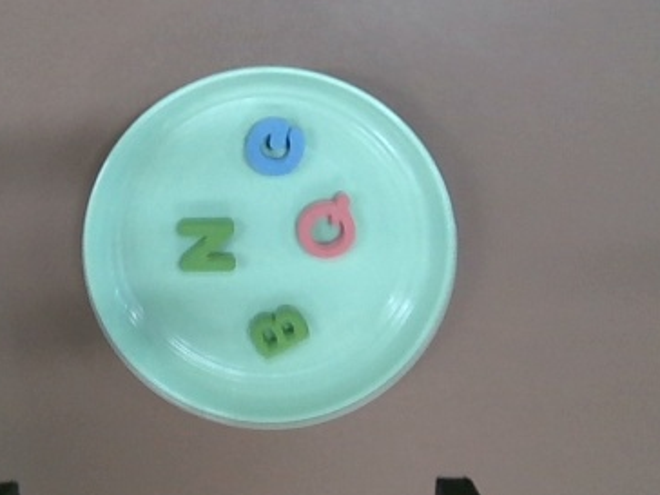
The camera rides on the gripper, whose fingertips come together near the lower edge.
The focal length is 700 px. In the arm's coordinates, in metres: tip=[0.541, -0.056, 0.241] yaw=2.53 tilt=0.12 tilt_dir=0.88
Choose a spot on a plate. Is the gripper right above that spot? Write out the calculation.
Plate: pixel (267, 249)
Where the gripper would land: (254, 242)
Gap right in the picture ≈ 0.007 m
Gap up in the picture ≈ -0.003 m
Picture right, in the arm's axes = (cos(yaw), sin(yaw)) = (cos(2.53), sin(2.53)) = (-0.819, 0.574)
Picture up, in the arm's axes = (-sin(yaw), cos(yaw)) = (-0.574, -0.819)
Move = gap right * picture right + gap up * picture up = 0.007 * (-0.819, 0.574) + (-0.003) * (-0.574, -0.819) = (-0.004, 0.006) m
Target = tip + move = (0.541, -0.056) + (-0.004, 0.006) = (0.537, -0.050) m
Distance to move = sqrt((-0.004)^2 + 0.006^2) = 0.007 m
Lined up (within 0.02 m)? 0.007 < 0.02, so yes
